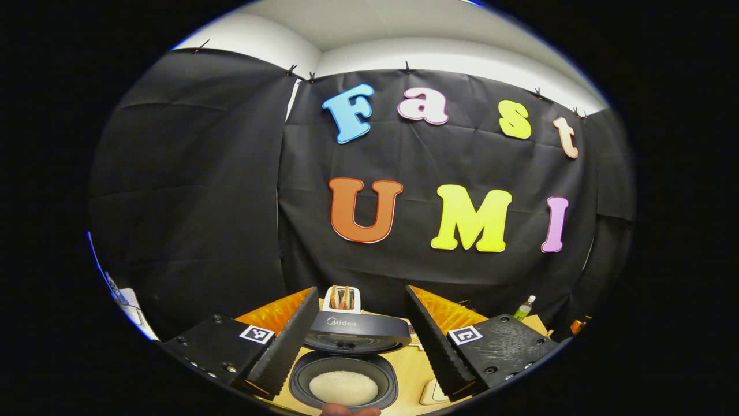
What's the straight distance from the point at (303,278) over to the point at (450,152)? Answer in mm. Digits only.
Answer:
926
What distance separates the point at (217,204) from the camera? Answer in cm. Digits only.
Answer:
52.5
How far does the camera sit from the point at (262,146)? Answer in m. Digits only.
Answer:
0.667
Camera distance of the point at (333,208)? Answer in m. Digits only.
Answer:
0.780
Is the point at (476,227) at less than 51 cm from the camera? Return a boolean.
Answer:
False
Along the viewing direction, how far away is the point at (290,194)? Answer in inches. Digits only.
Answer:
30.9
